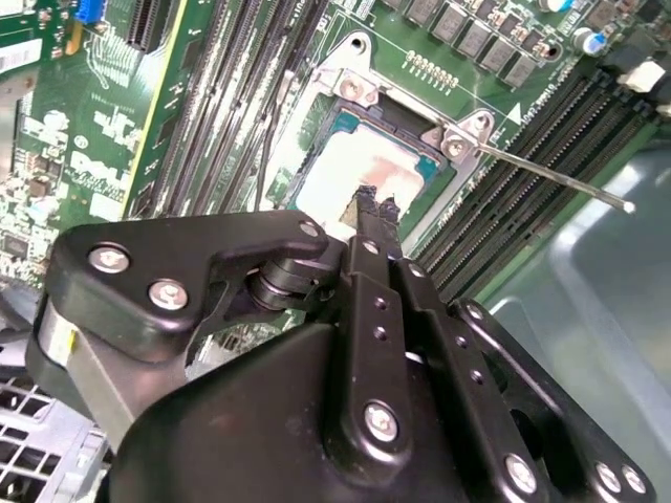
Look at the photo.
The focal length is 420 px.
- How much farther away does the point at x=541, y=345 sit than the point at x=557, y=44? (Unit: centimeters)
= 2.9
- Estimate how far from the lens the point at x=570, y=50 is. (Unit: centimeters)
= 14.5
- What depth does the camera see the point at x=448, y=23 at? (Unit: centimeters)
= 13.6
